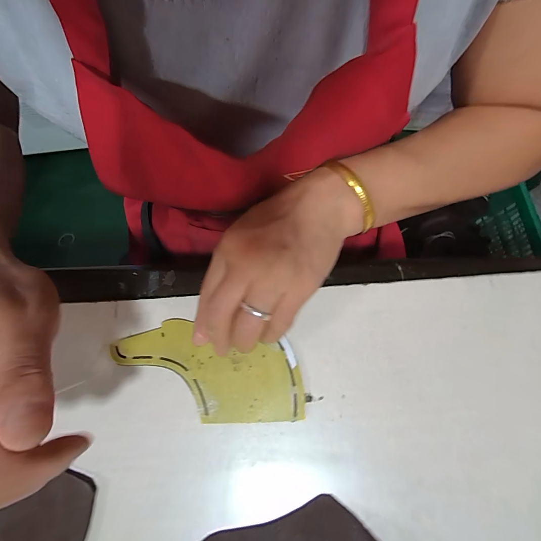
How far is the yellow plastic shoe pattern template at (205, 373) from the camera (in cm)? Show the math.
Opposite edges: (110, 353), (306, 395)
Actual size ≈ 15.5 cm
Apparent size = √((306 − 110)² + (395 − 353)²) = 200 px
Focal length ≈ 290 px
Distance = focal length × actual size / apparent size = 290 × 15.5 / 200 = 22.5 cm
